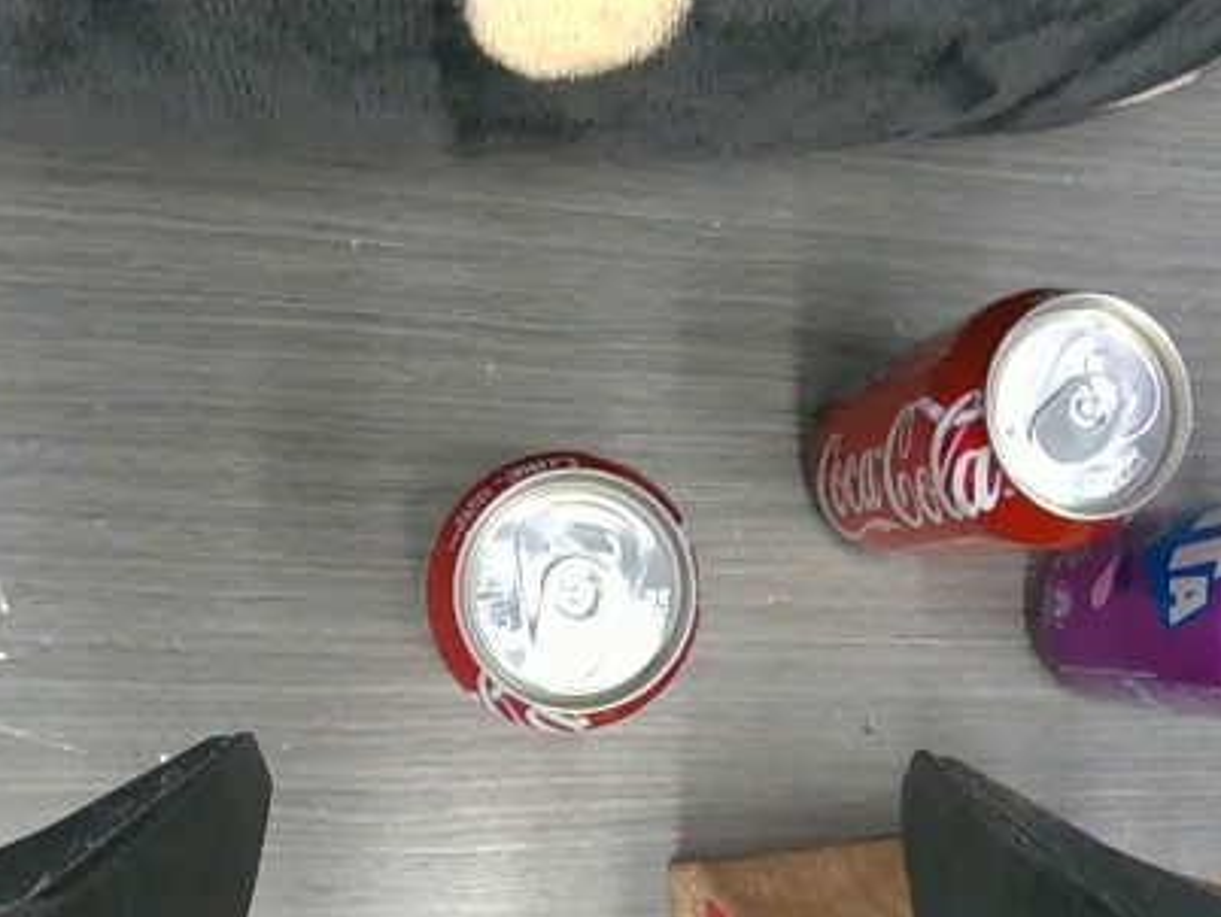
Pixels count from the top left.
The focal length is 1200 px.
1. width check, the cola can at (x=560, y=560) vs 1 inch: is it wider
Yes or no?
Yes
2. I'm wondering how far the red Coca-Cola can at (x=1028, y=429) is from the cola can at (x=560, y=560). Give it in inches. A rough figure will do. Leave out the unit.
5
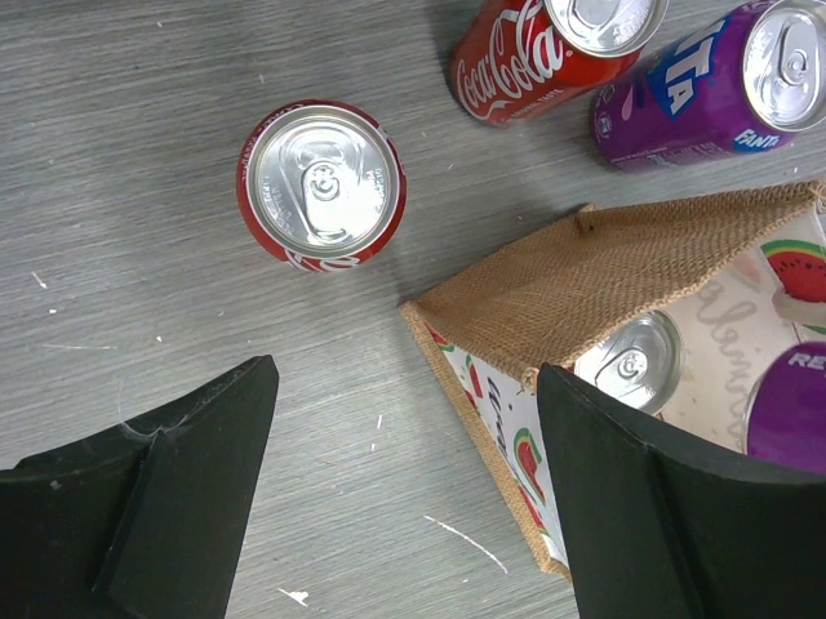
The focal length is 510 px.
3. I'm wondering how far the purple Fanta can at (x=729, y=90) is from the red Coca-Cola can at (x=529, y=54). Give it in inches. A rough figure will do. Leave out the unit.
3
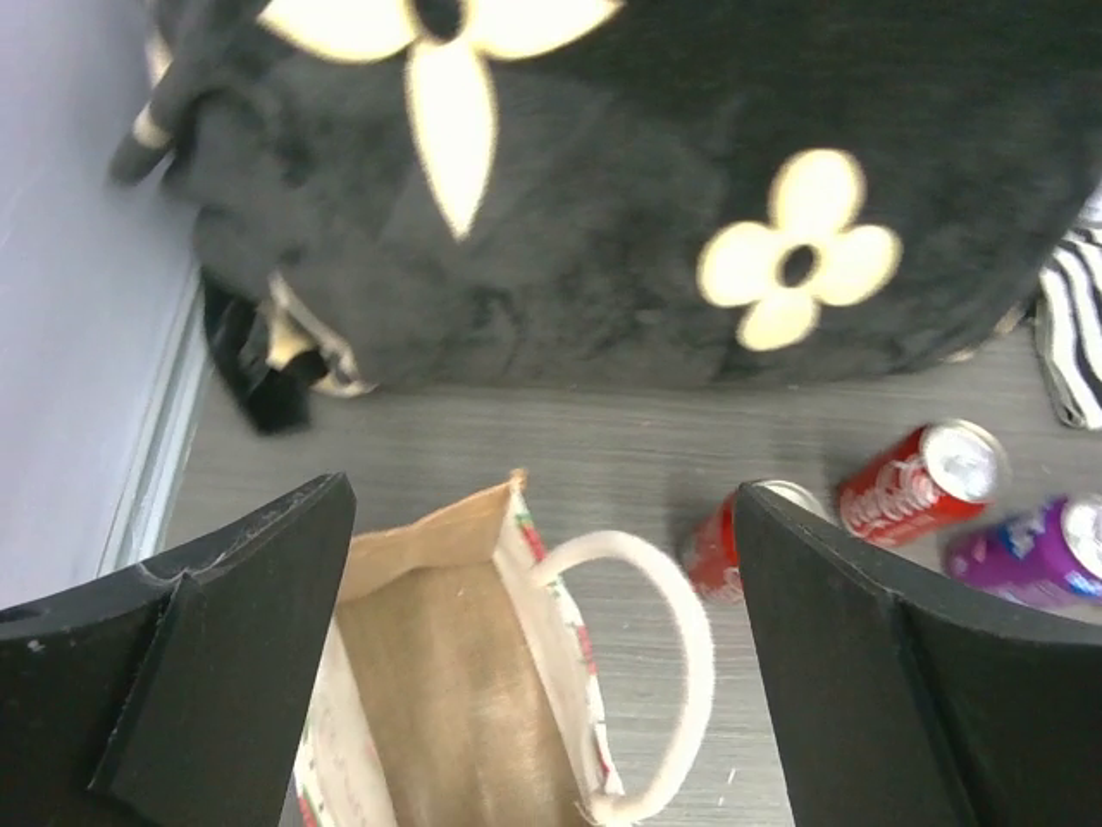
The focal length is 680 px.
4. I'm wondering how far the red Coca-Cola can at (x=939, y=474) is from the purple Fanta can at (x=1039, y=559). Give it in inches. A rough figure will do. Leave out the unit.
3
